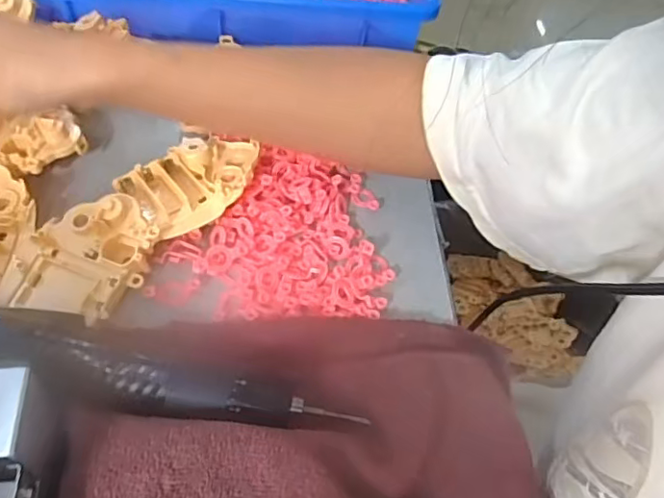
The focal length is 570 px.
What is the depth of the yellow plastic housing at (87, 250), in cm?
34.2
